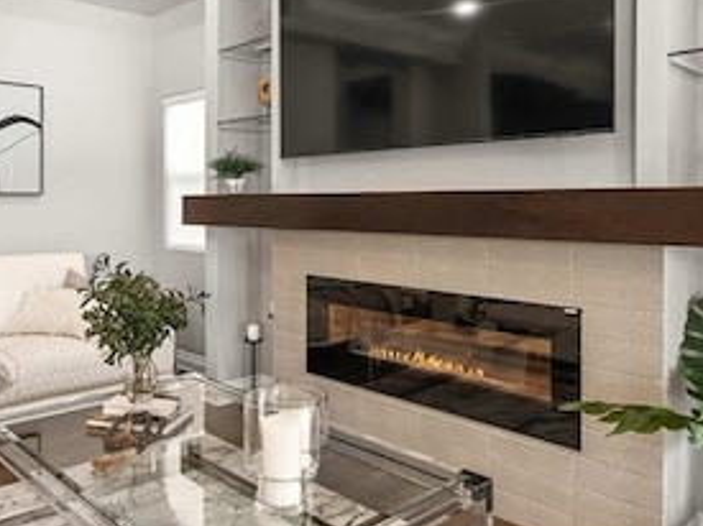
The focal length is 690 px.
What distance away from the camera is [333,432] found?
222 cm

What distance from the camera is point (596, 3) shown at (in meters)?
2.30

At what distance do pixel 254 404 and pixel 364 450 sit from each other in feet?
1.20

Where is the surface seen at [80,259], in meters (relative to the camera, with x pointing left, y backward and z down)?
(1.65, -3.99, -0.03)

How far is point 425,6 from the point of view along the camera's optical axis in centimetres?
274

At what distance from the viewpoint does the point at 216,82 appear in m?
3.73

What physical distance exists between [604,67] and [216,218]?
1.97 m

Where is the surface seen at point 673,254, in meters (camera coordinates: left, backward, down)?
(-0.94, -2.22, -0.04)

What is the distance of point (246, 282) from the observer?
402cm

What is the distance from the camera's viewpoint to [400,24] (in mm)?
2844

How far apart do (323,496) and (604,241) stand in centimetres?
112

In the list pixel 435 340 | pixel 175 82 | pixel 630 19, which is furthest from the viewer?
pixel 175 82

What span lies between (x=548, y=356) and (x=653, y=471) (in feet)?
1.44

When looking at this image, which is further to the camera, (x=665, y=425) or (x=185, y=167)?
(x=185, y=167)

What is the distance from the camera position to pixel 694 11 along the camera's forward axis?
2336 mm

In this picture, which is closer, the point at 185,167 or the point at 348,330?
the point at 348,330

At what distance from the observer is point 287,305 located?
3.33 m

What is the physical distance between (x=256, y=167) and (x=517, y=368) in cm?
168

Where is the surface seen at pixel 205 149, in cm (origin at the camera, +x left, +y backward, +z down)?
(88, -397, -68)

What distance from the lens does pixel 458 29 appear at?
2659mm

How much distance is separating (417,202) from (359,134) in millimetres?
583

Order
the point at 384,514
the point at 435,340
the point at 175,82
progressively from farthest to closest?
1. the point at 175,82
2. the point at 435,340
3. the point at 384,514
